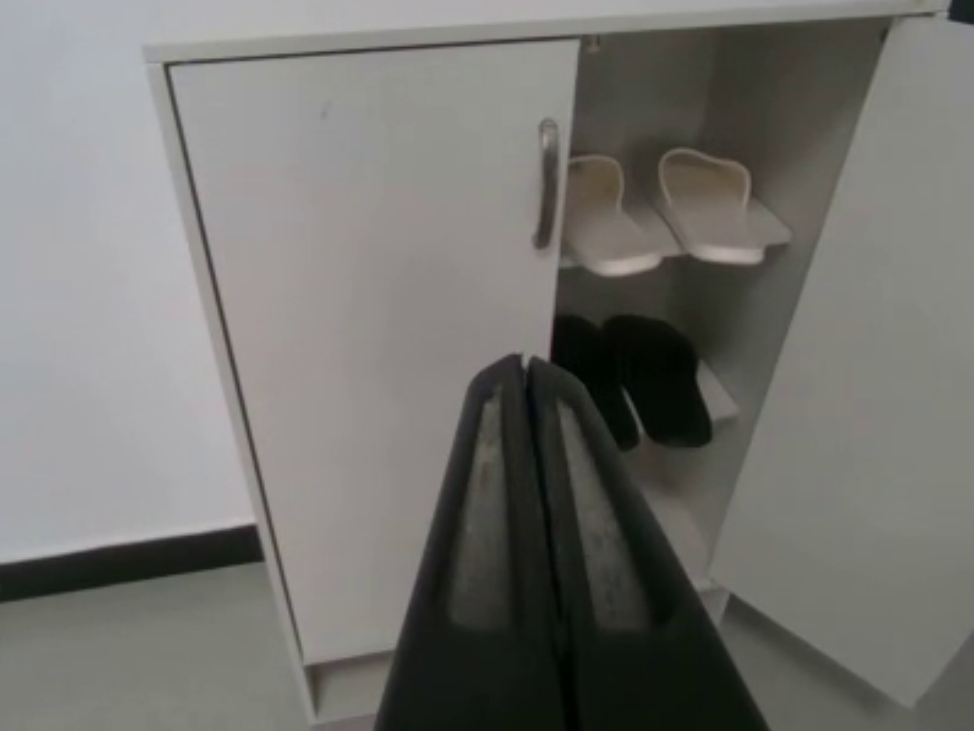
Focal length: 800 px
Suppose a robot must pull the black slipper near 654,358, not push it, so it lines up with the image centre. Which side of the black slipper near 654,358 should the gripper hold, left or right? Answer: left
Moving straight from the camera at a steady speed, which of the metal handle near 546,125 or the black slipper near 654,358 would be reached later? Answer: the black slipper
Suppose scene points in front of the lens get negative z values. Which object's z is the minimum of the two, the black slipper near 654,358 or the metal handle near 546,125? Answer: the black slipper
